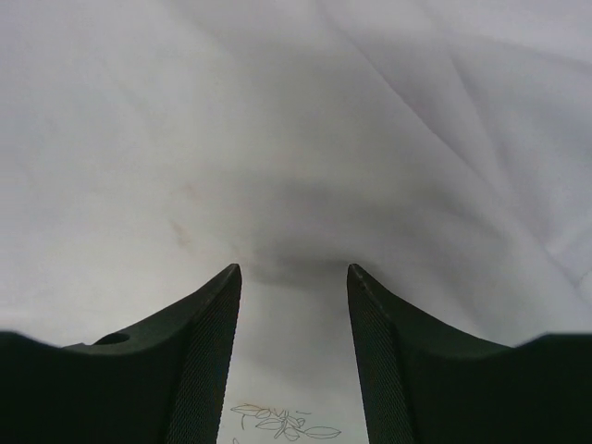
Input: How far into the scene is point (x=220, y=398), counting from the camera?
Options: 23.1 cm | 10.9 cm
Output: 10.9 cm
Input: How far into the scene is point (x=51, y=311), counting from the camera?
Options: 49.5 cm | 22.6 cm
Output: 22.6 cm
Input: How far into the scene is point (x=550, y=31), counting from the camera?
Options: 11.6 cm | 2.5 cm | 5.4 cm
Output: 11.6 cm
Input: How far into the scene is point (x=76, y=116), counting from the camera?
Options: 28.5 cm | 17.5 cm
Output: 17.5 cm
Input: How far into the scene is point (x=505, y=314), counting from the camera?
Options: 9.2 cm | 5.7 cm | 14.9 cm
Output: 14.9 cm
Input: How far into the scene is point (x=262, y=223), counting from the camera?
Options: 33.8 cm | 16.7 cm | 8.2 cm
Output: 16.7 cm
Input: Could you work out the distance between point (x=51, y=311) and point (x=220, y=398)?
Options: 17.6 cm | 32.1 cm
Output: 17.6 cm
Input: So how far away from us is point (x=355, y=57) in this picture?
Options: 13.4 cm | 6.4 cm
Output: 13.4 cm
